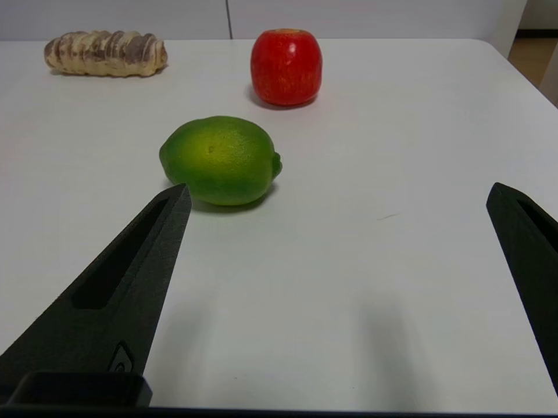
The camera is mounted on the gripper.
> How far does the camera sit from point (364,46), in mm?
575 mm
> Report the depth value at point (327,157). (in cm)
34.6 cm
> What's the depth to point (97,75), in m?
0.509 m
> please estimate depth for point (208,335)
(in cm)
21.8 cm
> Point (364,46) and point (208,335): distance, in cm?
51.0 cm
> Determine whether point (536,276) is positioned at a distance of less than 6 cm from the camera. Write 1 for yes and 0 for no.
0
